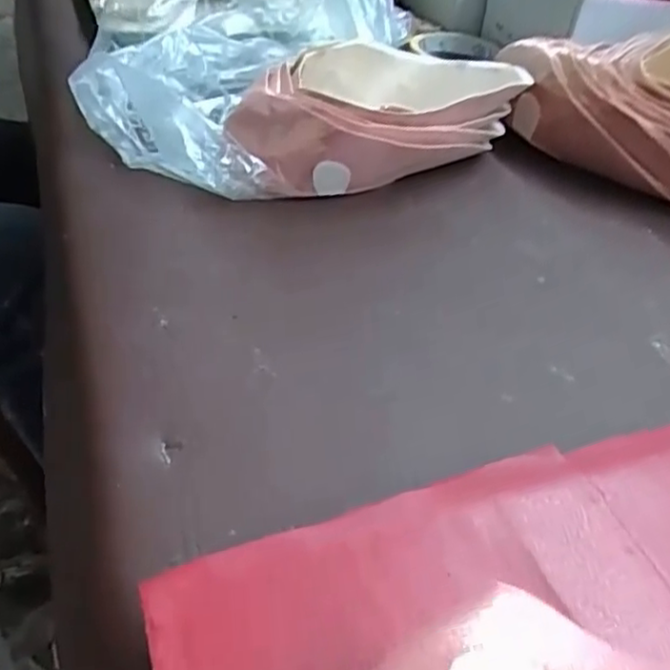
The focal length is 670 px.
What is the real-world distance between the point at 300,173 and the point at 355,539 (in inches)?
10.23

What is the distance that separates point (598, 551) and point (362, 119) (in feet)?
0.865

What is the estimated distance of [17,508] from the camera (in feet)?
3.591

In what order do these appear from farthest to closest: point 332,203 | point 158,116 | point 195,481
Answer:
point 332,203, point 158,116, point 195,481

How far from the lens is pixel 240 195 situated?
1.393 ft

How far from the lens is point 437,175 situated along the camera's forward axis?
0.474 meters

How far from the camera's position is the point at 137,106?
444 mm

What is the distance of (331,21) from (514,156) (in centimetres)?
21.1

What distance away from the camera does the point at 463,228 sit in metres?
0.428

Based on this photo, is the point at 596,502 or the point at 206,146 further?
the point at 206,146

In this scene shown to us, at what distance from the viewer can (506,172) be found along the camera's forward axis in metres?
0.488

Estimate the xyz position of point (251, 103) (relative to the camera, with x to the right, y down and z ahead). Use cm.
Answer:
(-5.3, -14.5, 42.3)

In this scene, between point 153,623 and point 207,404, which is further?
point 207,404

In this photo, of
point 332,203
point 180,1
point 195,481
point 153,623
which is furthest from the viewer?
point 180,1

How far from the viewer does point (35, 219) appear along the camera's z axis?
49.6 cm

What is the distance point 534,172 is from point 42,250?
0.346m

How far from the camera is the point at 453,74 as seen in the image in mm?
523

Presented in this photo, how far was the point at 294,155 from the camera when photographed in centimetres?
42.5

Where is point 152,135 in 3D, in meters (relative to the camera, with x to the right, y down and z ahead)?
(-0.115, -0.126, 0.425)

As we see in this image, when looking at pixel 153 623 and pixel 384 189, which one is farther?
pixel 384 189

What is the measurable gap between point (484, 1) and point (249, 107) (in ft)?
1.289

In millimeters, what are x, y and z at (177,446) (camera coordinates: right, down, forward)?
(-66, 47, 283)

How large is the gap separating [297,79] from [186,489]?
305 mm
